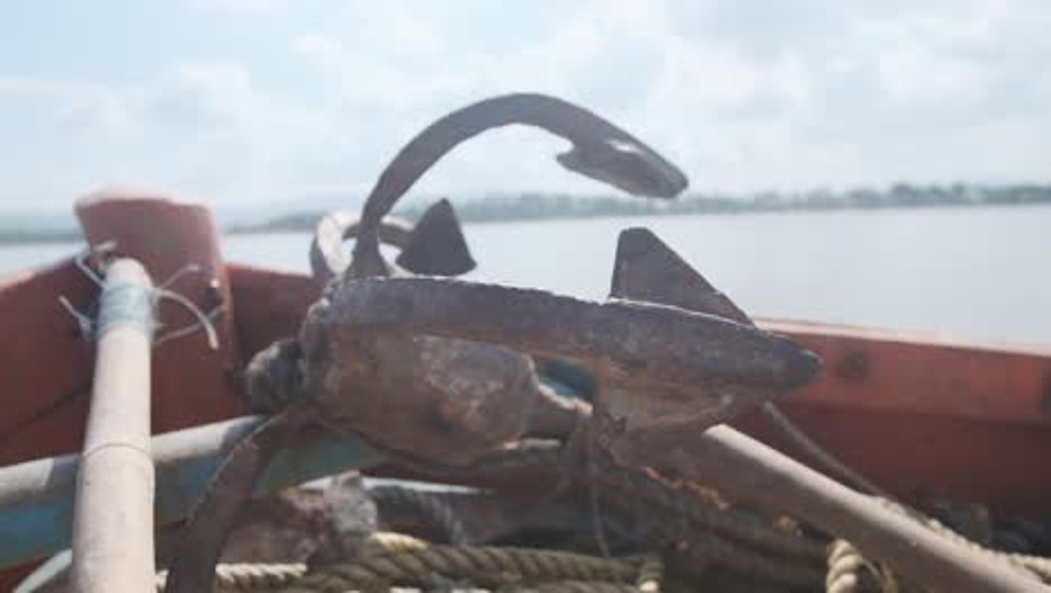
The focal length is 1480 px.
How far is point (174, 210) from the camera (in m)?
1.81
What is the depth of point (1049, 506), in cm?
174.9
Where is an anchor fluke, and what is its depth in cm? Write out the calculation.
Pixel: (436, 243)
Edges: (432, 275), (443, 198)
Size in pixels = √((443 − 432)² + (275 − 198)²) = 78 px
Actual size ≈ 7.5 cm
Depth = focal length × actual size ÷ size in pixels = 1480 × 7.5 ÷ 78 = 142.3 cm
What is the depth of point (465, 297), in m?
1.01
